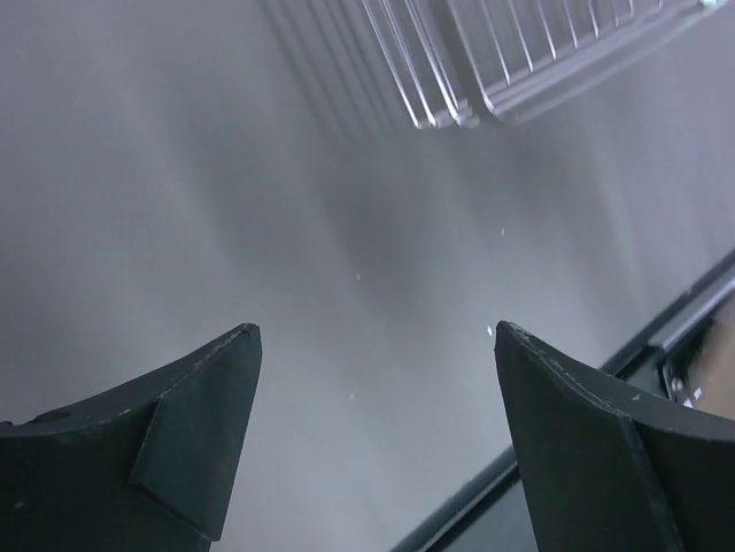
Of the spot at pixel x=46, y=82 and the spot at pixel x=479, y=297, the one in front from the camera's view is the spot at pixel x=46, y=82.
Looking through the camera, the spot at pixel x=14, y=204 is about 9.5 inches away.
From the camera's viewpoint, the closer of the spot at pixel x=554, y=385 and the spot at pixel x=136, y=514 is the spot at pixel x=136, y=514.
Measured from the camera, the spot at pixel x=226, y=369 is 4.6 inches away.
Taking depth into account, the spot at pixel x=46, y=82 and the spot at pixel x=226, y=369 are 9.0 inches apart.
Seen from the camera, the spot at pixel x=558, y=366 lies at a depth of 4.0 inches.
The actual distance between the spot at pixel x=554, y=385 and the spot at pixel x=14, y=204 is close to 11.1 inches.
